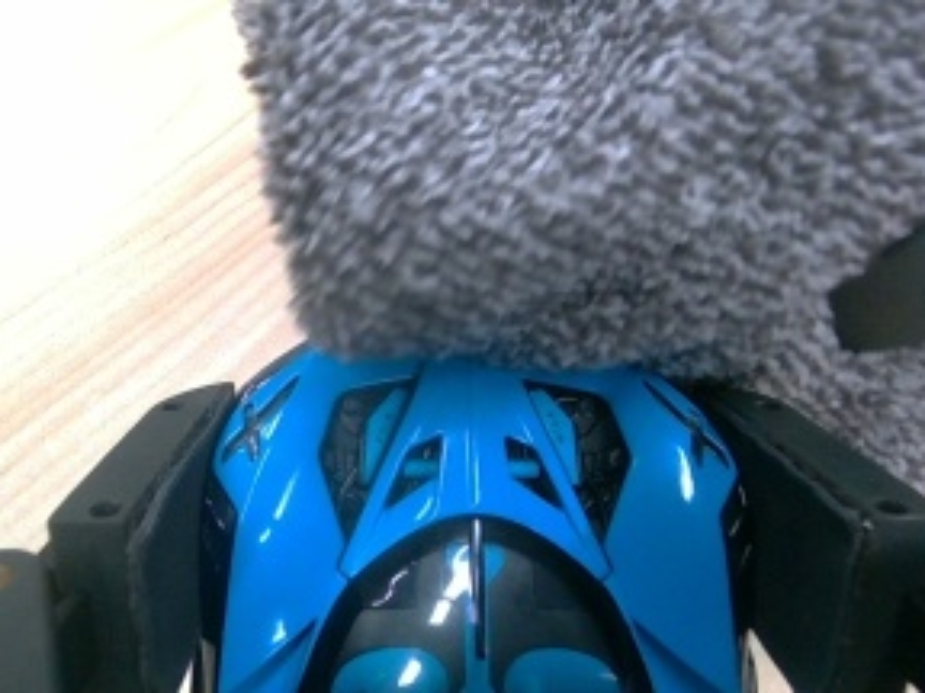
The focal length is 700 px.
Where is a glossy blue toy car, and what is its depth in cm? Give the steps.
Position in the image: (467, 614)
Opposite edges: (207, 558), (730, 558)
Size in the image = 730 - 207 = 523 px
Actual size ≈ 5.6 cm
Depth = focal length * actual size / size in the image = 700 * 5.6 / 523 = 7.5 cm
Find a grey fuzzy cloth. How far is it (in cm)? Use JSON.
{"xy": [592, 181], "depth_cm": 7.0}
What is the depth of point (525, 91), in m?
0.072
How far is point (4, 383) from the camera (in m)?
0.177
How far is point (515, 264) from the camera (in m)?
0.074
